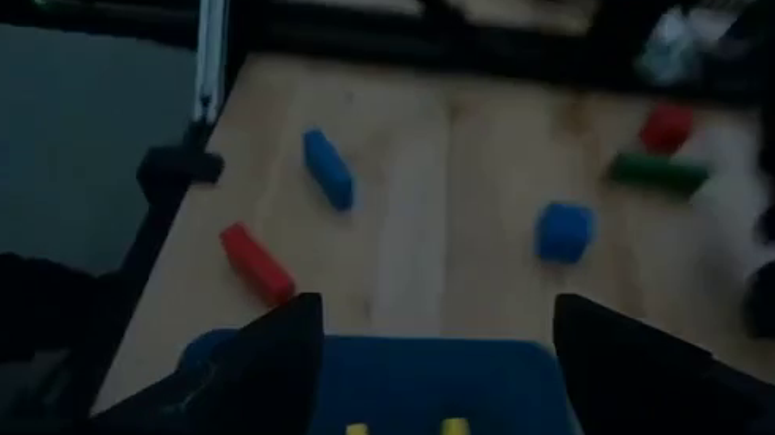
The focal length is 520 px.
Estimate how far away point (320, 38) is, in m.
0.504
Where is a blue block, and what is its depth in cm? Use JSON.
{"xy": [328, 168], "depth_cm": 37.8}
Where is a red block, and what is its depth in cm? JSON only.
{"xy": [665, 135], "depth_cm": 44.8}
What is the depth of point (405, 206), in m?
0.397
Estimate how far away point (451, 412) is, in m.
0.244
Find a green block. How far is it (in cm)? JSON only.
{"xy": [658, 173], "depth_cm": 42.1}
